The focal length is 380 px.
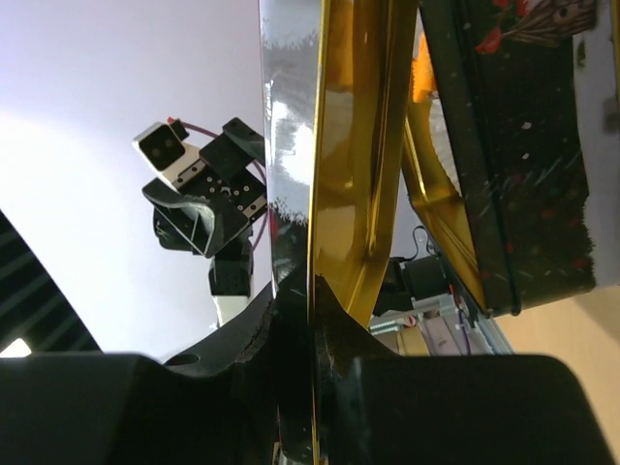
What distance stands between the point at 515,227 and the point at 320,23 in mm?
119

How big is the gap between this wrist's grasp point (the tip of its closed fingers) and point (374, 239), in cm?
11.2

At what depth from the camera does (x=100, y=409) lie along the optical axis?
31 millimetres

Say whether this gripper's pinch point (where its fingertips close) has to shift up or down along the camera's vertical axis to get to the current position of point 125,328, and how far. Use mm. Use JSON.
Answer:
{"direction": "down", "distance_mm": 234}

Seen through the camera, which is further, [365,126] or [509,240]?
[365,126]

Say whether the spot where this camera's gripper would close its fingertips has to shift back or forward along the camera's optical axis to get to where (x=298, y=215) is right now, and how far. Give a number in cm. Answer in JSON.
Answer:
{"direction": "back", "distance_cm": 4.6}

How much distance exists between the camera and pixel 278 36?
3.54 inches

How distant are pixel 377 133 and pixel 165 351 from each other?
1.02m

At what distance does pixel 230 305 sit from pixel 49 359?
1.803 ft

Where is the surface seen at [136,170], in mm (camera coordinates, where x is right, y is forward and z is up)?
(-384, 832, 143)

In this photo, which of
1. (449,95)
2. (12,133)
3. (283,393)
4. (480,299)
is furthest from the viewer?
(12,133)

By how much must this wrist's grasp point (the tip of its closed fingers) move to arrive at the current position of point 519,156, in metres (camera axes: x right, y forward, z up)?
(0.087, 0.000, 0.050)

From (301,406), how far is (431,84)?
0.21 m

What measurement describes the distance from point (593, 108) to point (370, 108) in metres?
0.10

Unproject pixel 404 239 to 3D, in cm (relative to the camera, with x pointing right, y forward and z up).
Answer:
(21.3, 88.1, -1.0)

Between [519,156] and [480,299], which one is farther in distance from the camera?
[480,299]

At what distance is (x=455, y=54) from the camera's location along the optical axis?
137mm

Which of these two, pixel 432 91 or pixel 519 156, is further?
pixel 432 91

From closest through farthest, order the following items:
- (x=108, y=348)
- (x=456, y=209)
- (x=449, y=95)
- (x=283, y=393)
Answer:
(x=283, y=393), (x=449, y=95), (x=456, y=209), (x=108, y=348)

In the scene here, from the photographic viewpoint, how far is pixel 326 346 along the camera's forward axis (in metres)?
0.08

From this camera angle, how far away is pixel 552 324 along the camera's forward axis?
9.78 inches

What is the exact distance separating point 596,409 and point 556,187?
0.494 ft

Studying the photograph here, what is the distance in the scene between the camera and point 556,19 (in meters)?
0.13

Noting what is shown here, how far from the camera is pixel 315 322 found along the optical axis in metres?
0.10

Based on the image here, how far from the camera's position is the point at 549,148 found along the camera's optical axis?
0.15m

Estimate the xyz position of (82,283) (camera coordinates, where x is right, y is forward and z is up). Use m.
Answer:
(-0.585, 0.969, -0.123)

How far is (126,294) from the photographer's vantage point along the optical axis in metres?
0.98
